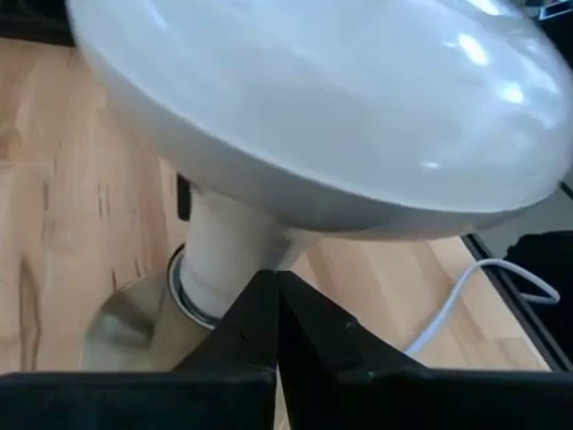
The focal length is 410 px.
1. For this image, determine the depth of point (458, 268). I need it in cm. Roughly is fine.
31 cm
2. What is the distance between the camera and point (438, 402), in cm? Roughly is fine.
4 cm
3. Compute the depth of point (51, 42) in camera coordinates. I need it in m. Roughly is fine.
0.33 m
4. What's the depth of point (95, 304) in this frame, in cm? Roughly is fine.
19 cm
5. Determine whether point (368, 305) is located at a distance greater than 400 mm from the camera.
No
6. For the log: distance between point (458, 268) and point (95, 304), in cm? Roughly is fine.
24 cm
